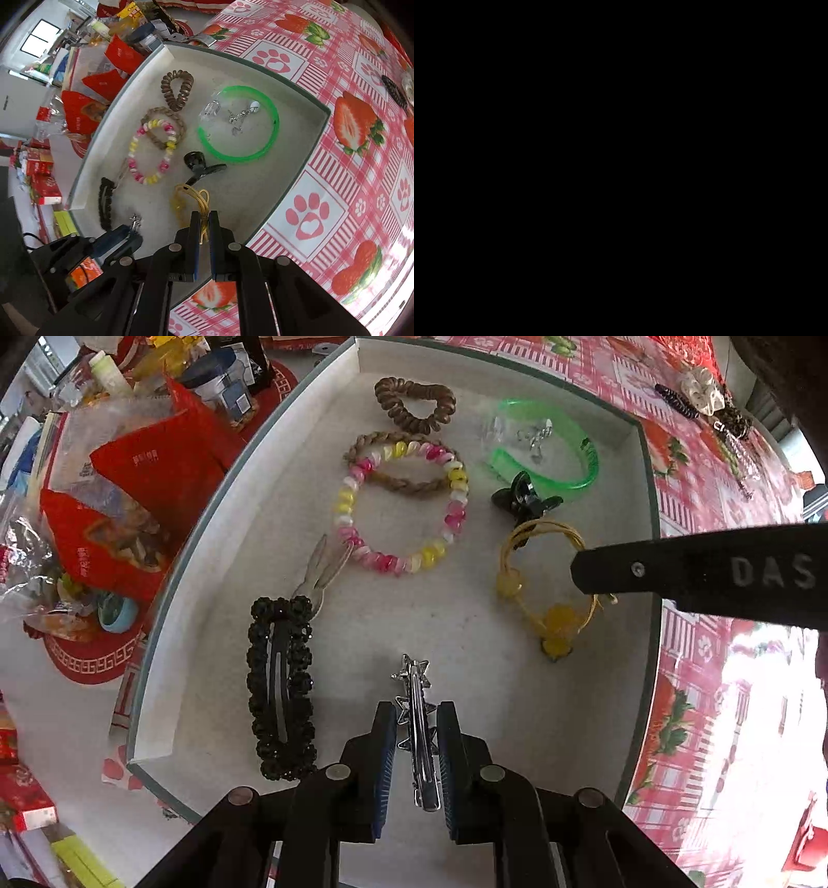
lens-to-tray located at column 258, row 196 distance: 13.5 cm
viewer distance to point column 220, row 83: 15.2 cm
3D dist point column 176, row 278 to the tray located at column 258, row 196: 9.9 cm
point column 105, row 124 z distance from camera: 17.3 cm
